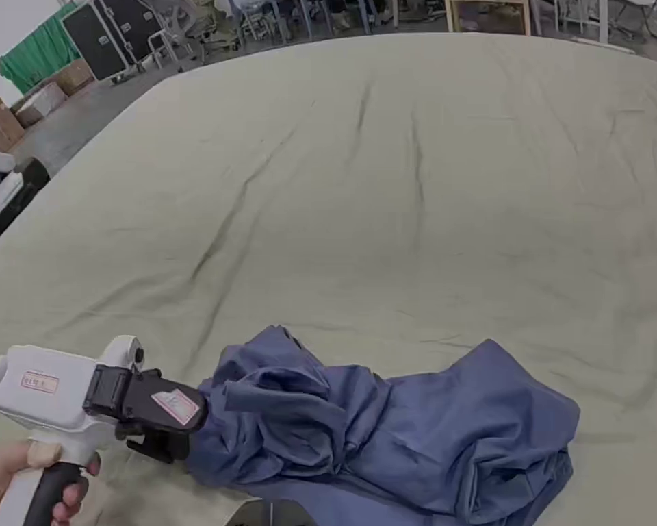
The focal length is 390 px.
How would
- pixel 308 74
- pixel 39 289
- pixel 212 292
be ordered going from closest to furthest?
pixel 212 292
pixel 39 289
pixel 308 74

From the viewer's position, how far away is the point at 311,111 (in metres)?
0.824

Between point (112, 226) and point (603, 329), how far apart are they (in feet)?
2.701

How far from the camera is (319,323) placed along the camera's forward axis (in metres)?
0.432

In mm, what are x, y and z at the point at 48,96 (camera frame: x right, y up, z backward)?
(-4899, 3395, -5598)

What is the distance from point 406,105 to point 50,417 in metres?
0.780

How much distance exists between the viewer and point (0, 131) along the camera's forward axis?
15.891 ft

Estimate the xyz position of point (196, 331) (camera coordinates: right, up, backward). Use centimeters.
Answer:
(-16.5, -8.3, -45.9)

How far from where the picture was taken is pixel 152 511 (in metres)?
0.301

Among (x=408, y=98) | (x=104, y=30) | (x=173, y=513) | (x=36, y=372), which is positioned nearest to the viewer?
(x=36, y=372)

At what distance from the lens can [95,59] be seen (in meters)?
4.342

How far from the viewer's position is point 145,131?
3.503 ft

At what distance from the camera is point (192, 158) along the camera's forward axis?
0.816 meters

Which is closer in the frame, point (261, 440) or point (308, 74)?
point (261, 440)

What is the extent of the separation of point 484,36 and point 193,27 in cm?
338.3

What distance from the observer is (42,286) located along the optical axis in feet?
2.085

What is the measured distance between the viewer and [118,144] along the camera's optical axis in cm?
108.2

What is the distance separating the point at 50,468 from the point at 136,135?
1.081 meters

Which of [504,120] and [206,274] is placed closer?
[206,274]

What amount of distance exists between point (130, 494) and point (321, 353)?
25.8 cm

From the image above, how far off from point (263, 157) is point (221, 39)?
4.086m

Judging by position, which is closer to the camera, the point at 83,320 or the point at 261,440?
the point at 261,440

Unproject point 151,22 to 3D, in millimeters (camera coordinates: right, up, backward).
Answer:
(-2316, 3595, -4626)
